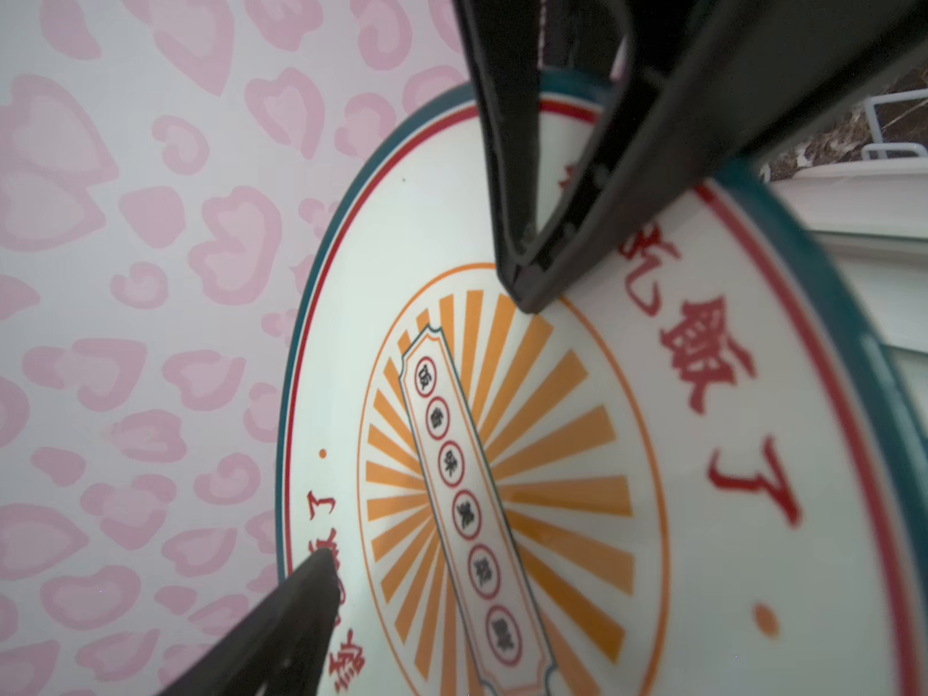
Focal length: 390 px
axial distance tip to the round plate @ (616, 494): 6 millimeters
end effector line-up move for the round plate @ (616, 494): right 26 millimeters, up 17 millimeters
